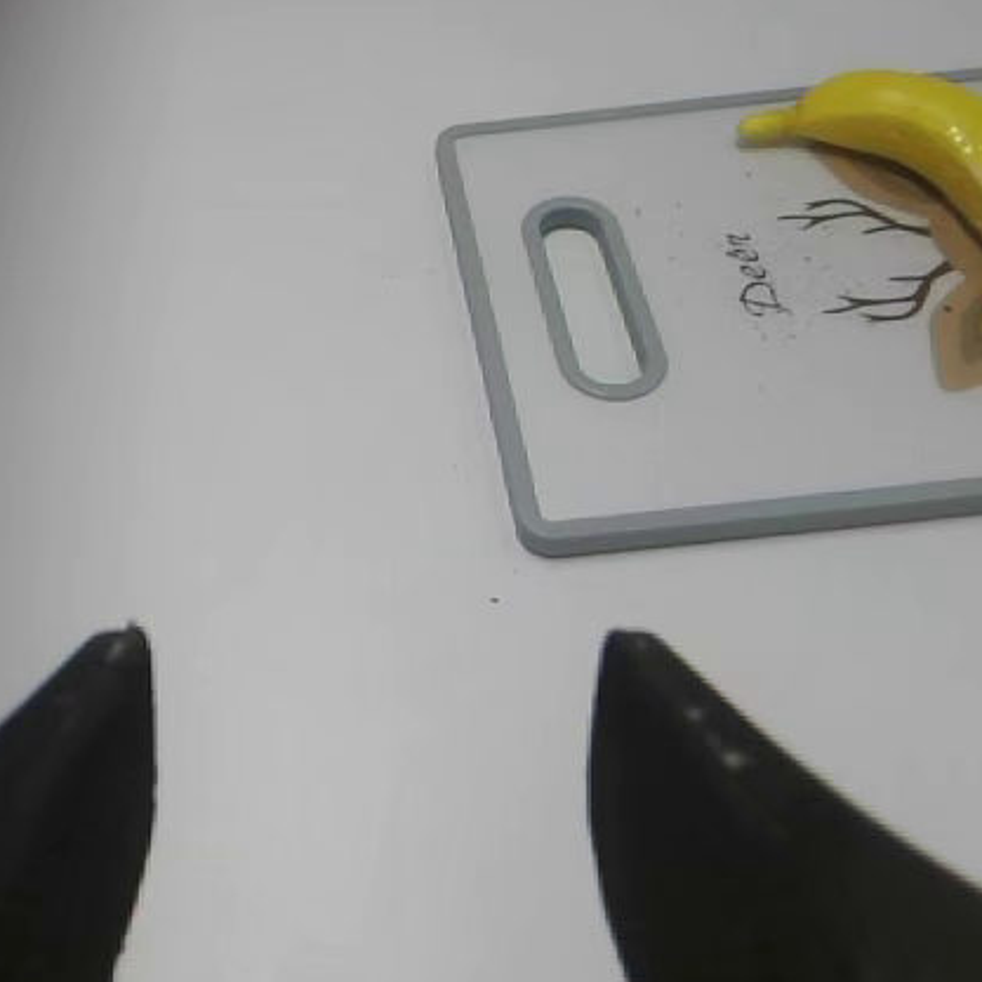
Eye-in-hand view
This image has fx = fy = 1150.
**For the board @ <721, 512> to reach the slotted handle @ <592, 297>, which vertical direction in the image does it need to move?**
Up

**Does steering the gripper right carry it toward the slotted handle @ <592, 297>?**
Yes

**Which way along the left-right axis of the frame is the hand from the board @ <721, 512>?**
Left

